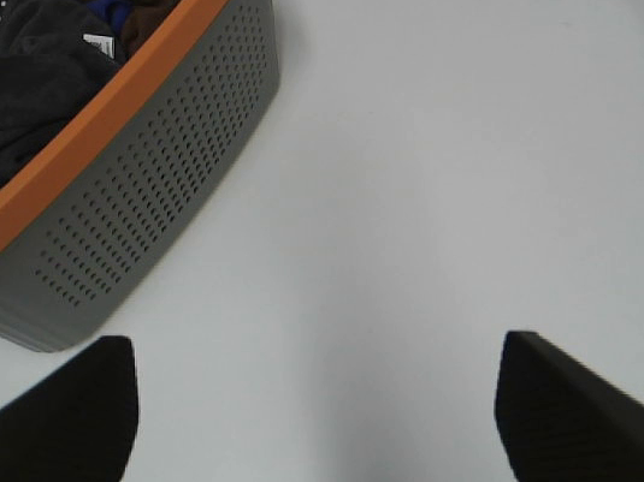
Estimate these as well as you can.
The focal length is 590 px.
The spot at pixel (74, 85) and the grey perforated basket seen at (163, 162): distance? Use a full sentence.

Measured point to point, the spot at pixel (74, 85) and the grey perforated basket seen at (163, 162) are 9.8 cm apart.

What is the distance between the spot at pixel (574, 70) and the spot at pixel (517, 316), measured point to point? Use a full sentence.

The straight-line distance between the spot at pixel (574, 70) and the spot at pixel (517, 316) is 25.5 cm.

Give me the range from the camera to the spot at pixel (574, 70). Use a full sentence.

In this image, the depth of the spot at pixel (574, 70) is roughly 55.9 cm.

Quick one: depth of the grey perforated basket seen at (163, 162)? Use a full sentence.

The grey perforated basket seen at (163, 162) has a depth from the camera of 41.7 cm.

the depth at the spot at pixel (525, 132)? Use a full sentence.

The image puts the spot at pixel (525, 132) at a depth of 53.3 cm.

